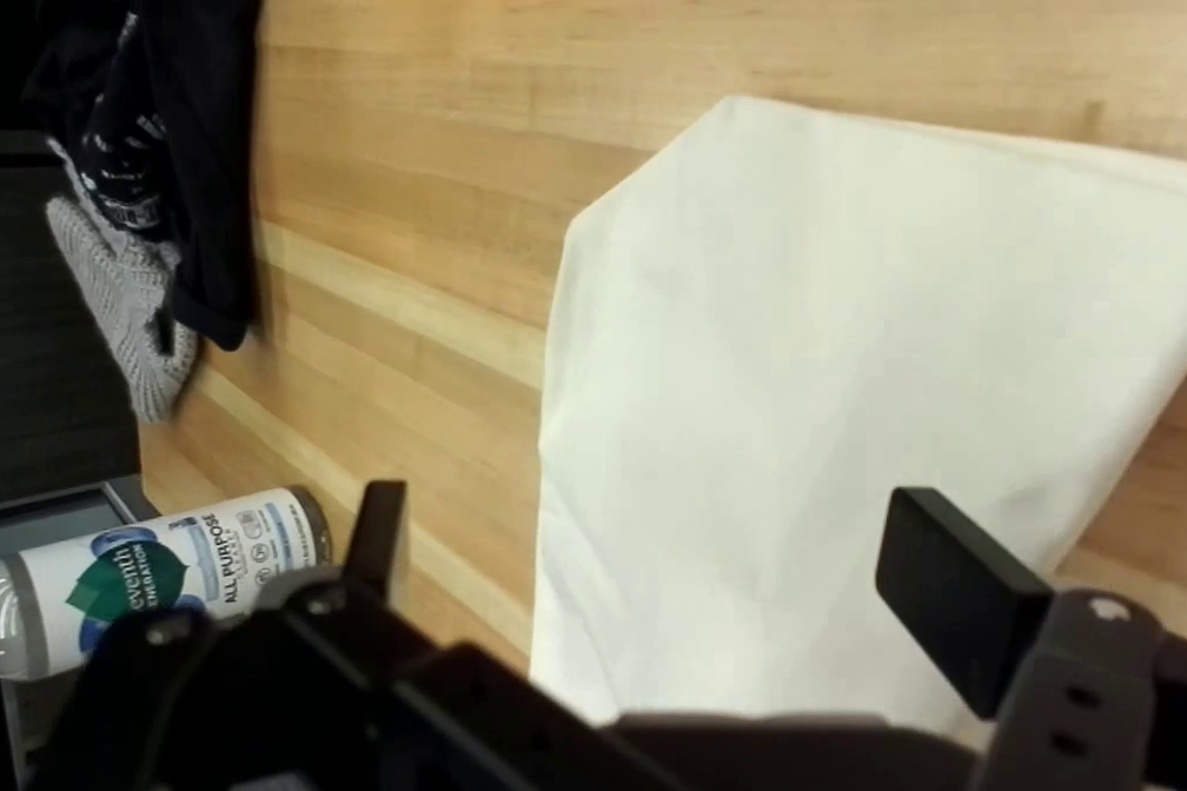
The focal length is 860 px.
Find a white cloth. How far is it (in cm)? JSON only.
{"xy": [883, 304], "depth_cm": 23.1}
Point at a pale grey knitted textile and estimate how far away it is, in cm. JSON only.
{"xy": [119, 263], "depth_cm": 65.7}
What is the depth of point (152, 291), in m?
0.636
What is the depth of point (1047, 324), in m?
0.199
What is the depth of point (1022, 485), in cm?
20.5
